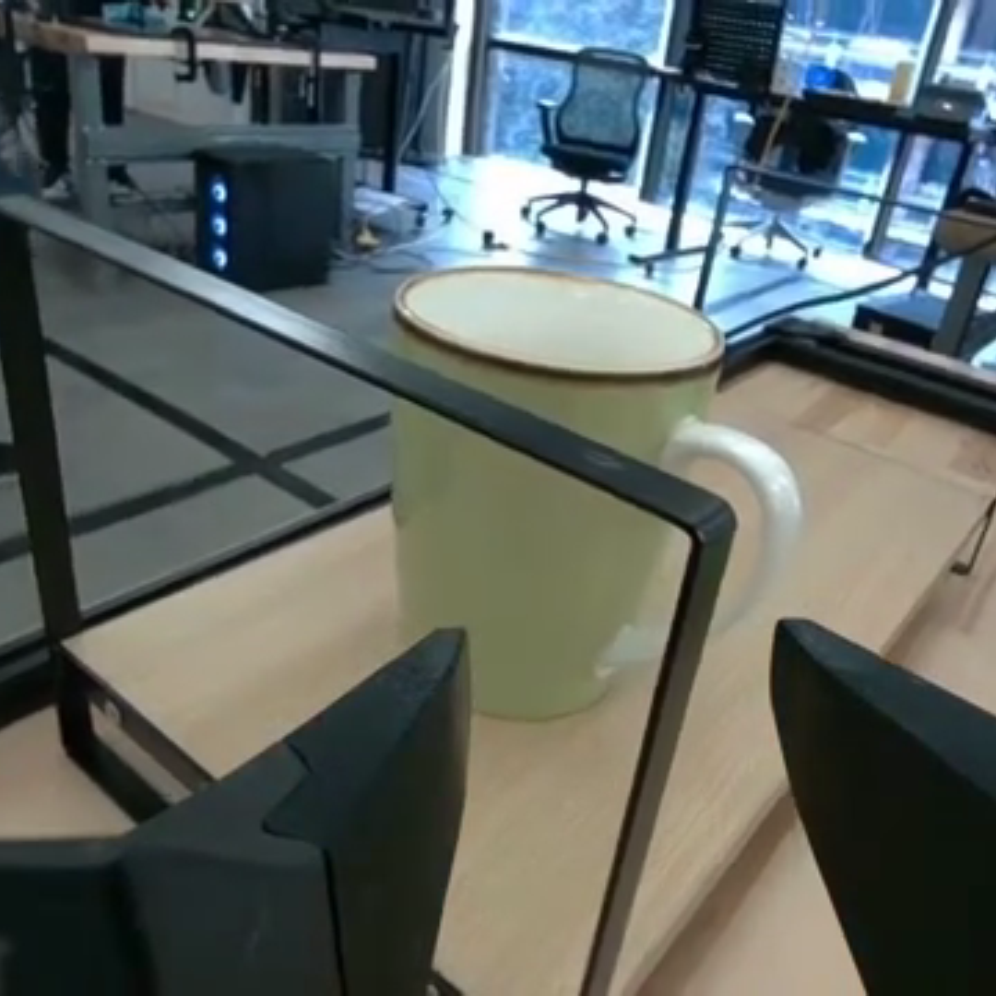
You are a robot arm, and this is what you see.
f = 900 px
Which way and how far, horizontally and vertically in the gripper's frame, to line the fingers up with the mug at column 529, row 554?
1.2 centimetres left / 4.2 centimetres down
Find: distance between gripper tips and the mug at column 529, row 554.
~14.0 centimetres
